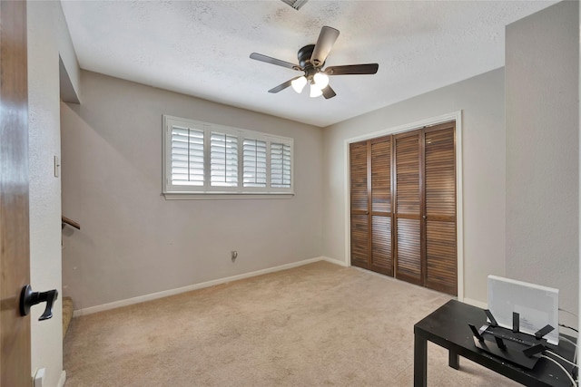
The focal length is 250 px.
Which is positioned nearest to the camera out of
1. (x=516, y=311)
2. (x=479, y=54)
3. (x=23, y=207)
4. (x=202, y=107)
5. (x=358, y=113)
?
(x=23, y=207)

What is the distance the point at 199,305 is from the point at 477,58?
3.80m

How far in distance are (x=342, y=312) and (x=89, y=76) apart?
361 centimetres

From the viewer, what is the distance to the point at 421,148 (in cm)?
321

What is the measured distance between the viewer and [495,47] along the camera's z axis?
2.19 meters

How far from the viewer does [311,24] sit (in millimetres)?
1873

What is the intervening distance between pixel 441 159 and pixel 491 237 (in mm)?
1017

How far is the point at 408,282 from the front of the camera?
3.39 meters

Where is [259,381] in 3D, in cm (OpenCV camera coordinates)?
(-21, 125, 165)

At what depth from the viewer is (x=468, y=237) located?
2773 millimetres

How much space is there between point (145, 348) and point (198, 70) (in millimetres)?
2609

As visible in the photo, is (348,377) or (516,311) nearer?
(516,311)

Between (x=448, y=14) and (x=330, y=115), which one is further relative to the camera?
(x=330, y=115)

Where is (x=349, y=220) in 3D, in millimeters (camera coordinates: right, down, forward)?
(1003, 467, 4227)

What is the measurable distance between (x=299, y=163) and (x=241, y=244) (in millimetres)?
1710

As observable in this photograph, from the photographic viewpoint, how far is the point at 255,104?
139 inches

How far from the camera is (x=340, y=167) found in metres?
4.34

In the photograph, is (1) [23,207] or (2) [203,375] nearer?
(1) [23,207]

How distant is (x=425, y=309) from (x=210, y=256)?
2.65 metres

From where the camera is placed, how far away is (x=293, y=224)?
424 cm

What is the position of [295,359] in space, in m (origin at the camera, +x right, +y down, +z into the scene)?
(0.04, 1.25, 1.85)

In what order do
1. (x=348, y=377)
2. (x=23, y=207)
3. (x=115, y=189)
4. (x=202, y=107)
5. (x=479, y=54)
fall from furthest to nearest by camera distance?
(x=202, y=107), (x=115, y=189), (x=479, y=54), (x=348, y=377), (x=23, y=207)

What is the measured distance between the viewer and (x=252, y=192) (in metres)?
3.73
